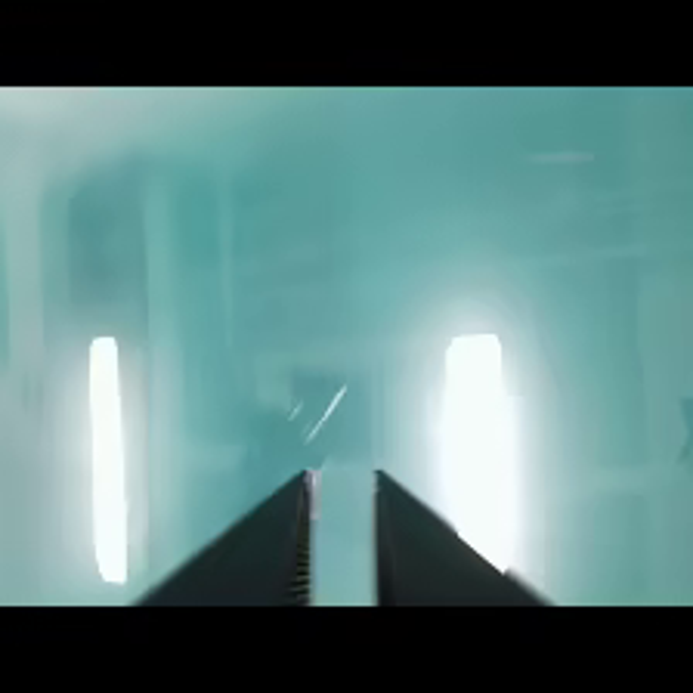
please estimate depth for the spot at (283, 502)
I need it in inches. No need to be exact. approximately 6 inches
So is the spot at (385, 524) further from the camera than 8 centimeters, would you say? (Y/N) Y
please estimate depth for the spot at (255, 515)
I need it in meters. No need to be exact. approximately 0.14 meters
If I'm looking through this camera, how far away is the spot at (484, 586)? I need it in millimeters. approximately 108 millimeters
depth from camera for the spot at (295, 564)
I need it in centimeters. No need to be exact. approximately 14 centimeters
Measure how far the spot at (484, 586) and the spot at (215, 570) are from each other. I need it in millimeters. approximately 43 millimeters
